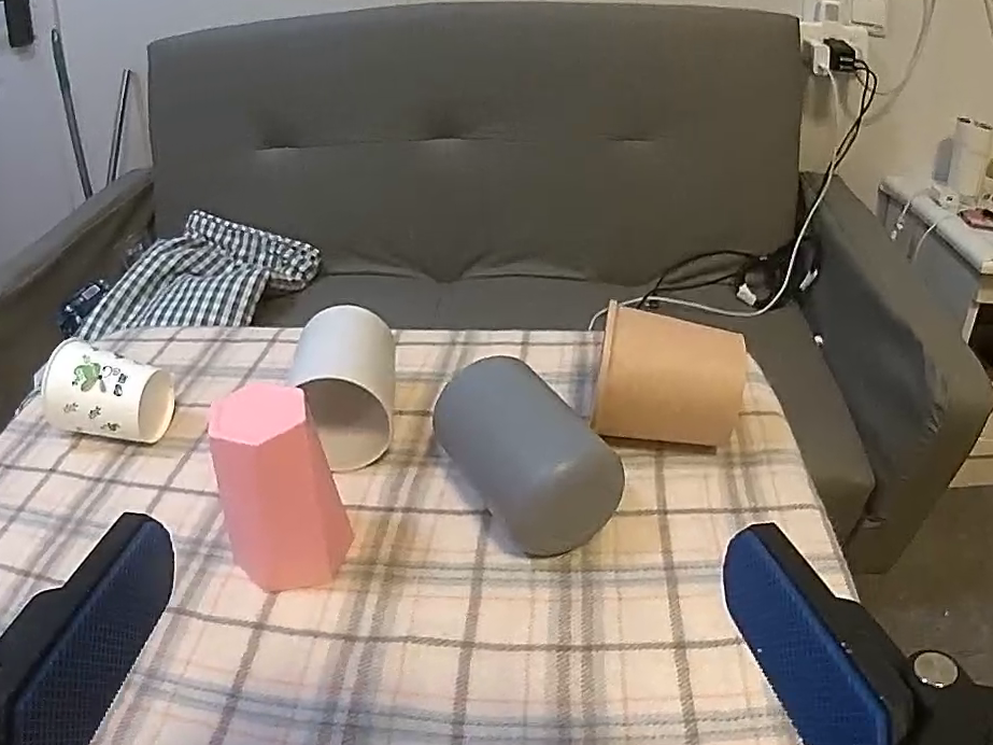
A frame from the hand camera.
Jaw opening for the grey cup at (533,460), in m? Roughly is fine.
Close to 0.06 meters.
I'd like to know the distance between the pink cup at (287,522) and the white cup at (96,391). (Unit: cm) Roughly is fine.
Looks like 20 centimeters.
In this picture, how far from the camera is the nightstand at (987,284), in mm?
Depth: 741 millimeters.
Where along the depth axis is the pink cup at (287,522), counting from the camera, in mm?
Approximately 306 millimeters.
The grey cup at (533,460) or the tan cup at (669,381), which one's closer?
The closer one is the grey cup.
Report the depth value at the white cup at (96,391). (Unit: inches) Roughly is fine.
About 16 inches from the camera.
